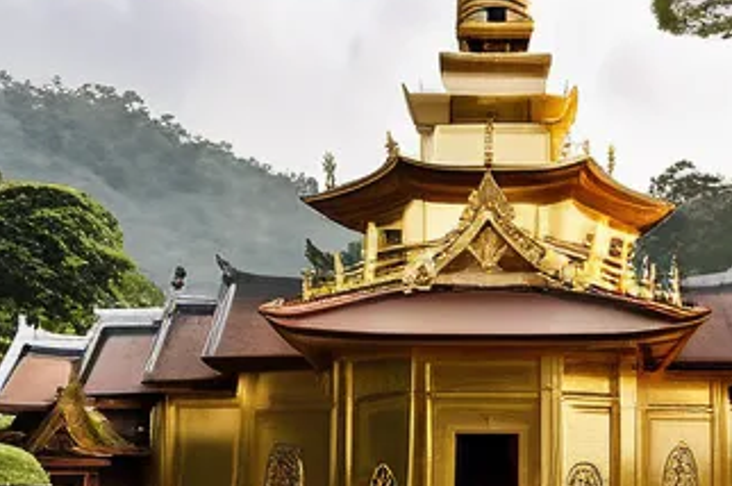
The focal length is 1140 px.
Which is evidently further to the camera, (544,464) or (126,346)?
(126,346)

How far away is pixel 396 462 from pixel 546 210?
6.46 meters

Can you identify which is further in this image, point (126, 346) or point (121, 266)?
point (121, 266)

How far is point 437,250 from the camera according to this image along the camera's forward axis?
19769 millimetres

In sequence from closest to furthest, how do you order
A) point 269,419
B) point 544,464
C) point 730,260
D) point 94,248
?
point 544,464 → point 269,419 → point 94,248 → point 730,260

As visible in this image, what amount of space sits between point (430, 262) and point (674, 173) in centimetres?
4146

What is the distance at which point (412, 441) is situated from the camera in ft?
62.2

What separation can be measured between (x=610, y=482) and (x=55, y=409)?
11.0m

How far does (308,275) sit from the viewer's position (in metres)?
22.0

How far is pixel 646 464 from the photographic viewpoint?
20.5 metres

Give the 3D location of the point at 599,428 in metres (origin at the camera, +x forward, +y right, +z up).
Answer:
(19.39, 4.06, -3.22)

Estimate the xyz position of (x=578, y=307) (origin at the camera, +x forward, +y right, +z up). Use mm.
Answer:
(18766, 3548, -1077)

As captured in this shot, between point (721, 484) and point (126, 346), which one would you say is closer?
point (721, 484)

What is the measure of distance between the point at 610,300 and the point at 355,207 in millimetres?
7083

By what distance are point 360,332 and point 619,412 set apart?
15.9 feet

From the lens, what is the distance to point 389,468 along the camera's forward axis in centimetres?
1938

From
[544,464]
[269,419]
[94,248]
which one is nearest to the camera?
[544,464]

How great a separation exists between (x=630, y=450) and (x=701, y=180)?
130 feet

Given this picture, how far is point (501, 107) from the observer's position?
24.6m

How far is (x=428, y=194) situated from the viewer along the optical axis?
74.7ft

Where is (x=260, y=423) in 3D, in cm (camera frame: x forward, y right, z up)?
(2224, -204, -353)

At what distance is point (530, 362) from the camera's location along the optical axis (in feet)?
62.1

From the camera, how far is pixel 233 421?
2305cm
